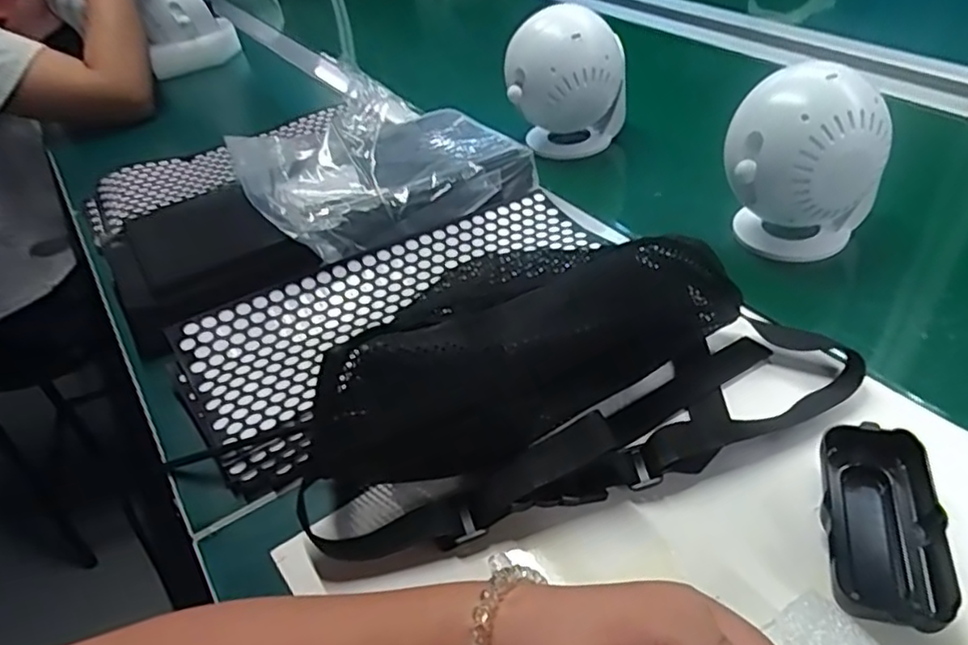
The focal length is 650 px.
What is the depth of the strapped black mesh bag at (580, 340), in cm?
38.9
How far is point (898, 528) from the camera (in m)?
0.313
